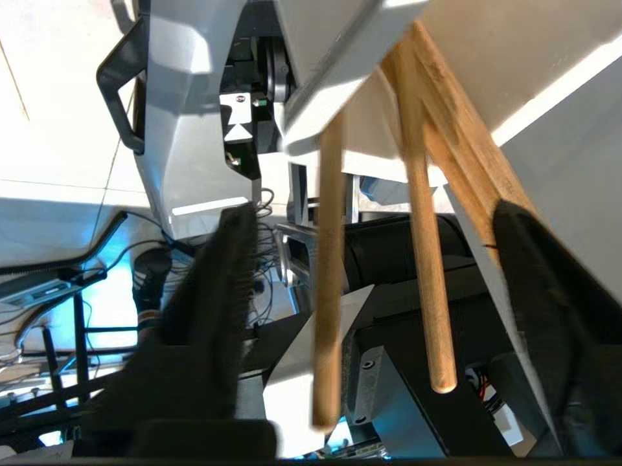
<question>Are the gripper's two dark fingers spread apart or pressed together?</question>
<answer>Spread apart</answer>
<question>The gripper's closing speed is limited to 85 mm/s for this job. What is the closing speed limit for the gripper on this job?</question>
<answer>The gripper's closing speed is limited to 85 mm/s.</answer>
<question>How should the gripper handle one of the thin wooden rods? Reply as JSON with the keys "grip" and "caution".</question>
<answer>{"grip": "close gently around the shaft of one rod", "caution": "avoid bumping the other rods or the nearby equipment"}</answer>
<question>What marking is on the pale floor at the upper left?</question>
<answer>Thin dark lines</answer>
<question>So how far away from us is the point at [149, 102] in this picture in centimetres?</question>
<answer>The estimated depth of the point at [149, 102] from the camera is 50.8 cm.</answer>
